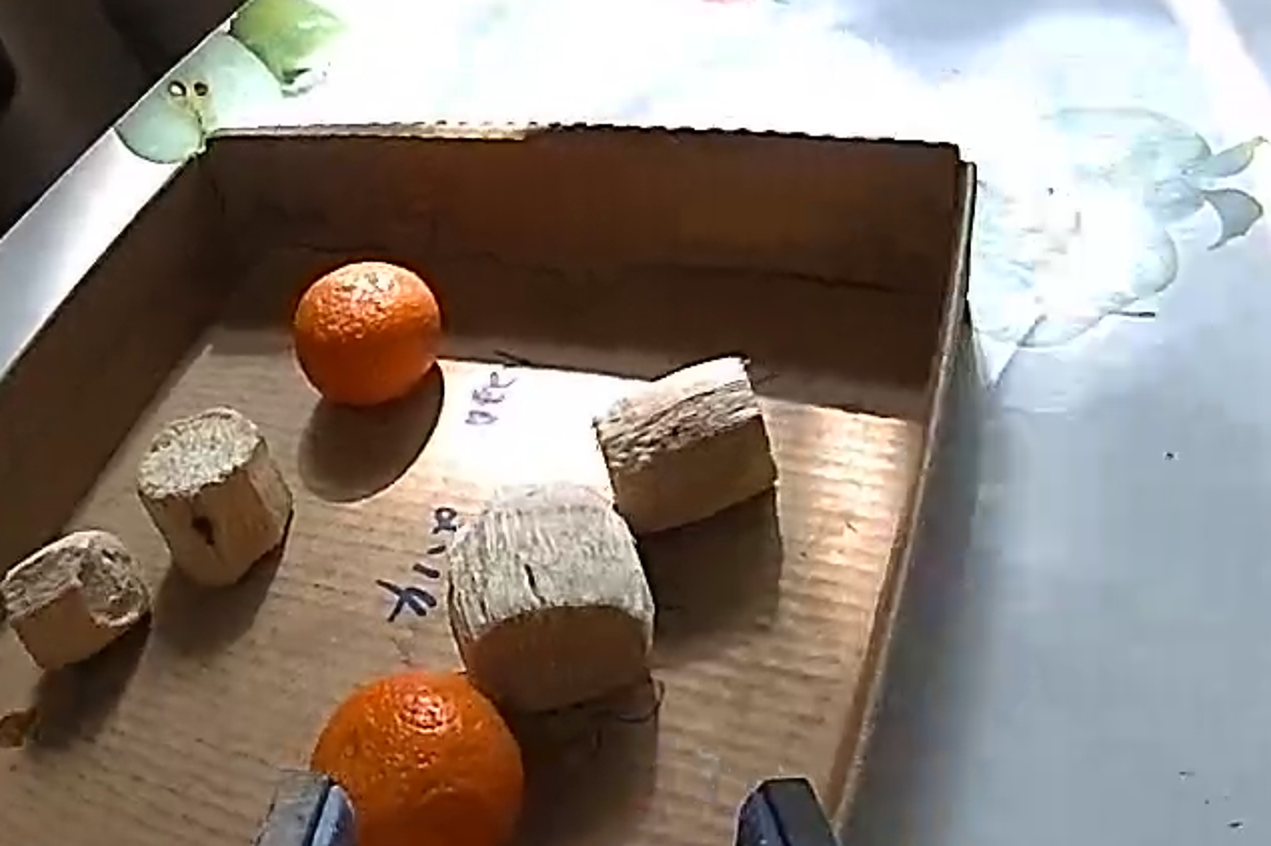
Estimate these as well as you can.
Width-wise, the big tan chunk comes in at 0.033m.
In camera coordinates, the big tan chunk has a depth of 0.195m.
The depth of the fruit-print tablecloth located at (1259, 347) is 0.224m.
